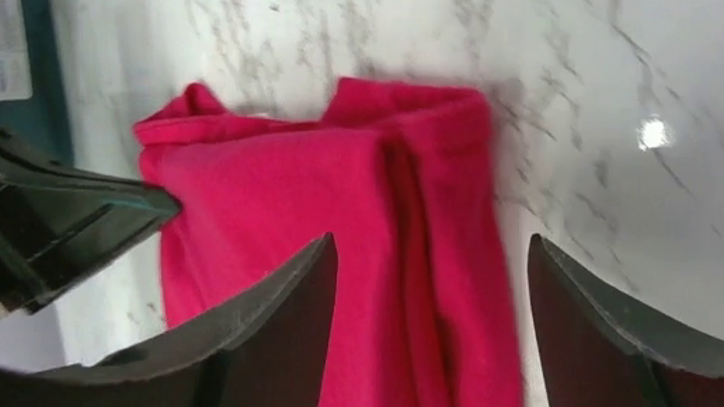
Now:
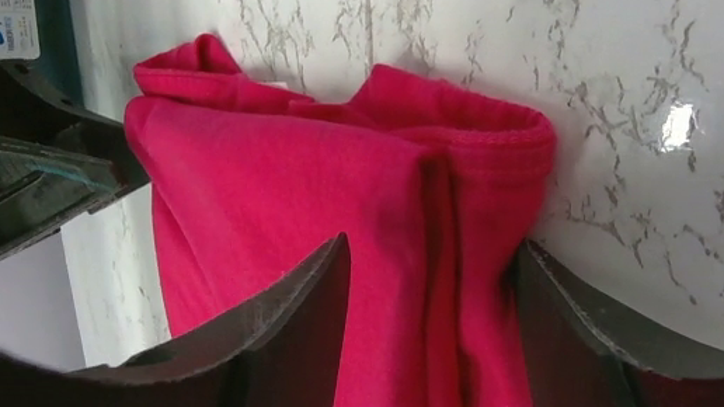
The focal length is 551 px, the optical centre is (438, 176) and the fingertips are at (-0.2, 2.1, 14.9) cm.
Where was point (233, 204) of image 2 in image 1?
[228, 221]
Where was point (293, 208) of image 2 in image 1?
[279, 214]
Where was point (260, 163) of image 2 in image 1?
[248, 180]
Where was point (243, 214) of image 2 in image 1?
[237, 228]
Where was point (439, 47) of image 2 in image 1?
[385, 65]
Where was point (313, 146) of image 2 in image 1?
[292, 155]
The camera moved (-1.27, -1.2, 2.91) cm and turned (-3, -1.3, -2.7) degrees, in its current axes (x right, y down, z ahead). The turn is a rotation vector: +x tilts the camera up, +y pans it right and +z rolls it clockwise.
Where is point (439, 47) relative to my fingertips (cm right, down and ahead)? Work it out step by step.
In image 1: (385, 65)
Lens distortion: small
Corrected for the turn = (385, 65) rotated by (3, 1.3, 2.7) degrees = (403, 33)
Disparity in x = 403 - 439 = -36 px
Pixels from centre = 403 - 438 = -35 px
Depth = (focal length * move right - pixels from centre * move ahead) / disparity = (551 * (-1.27) - (-35) * 2.91) / (-36) = (-699.77 - (-101.85)) / (-36) = -597.92 / (-36) = 16.6 cm
Right of the camera = (x - centre x) * depth / focal length = (439 - 438) * 16.6 / 551 = 0.0 cm
Down from the camera = (y - centre y) * depth / focal length = (47 - 176) * 16.6 / 551 = -3.9 cm
From the fingertips = (right, down, depth) - fingertips = (0.0, -3.9, 16.6) - (-0.2, 2.1, 14.9) = (0.2, -6.0, 1.7) cm
Would the fingertips close on that exact spot? no
